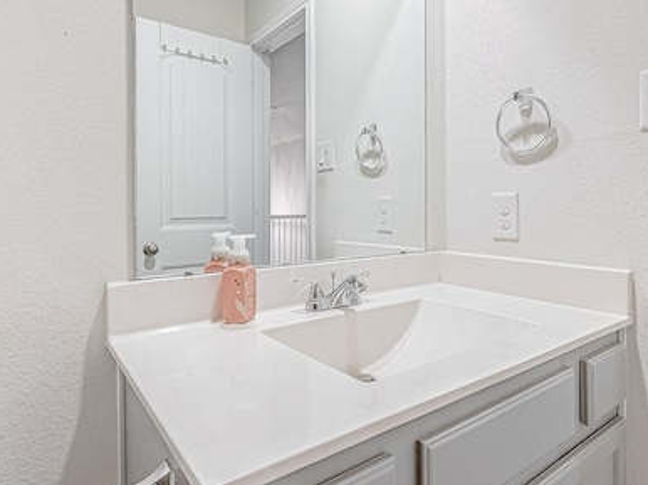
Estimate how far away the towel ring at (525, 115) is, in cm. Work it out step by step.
Edges: (525, 88), (525, 158)
Actual size ~ 17.8 cm
Apparent size = 158 - 88 = 70 px
Focal length ~ 480 px
Distance from the camera = focal length * actual size / apparent size = 480 * 17.8 / 70 = 122.1 cm
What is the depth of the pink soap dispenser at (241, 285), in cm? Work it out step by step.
Edges: (239, 234), (238, 324)
Actual size ~ 18.4 cm
Apparent size = sqrt((239 - 238)**2 + (324 - 234)**2) = 90 px
Distance from the camera = focal length * actual size / apparent size = 480 * 18.4 / 90 = 98.1 cm
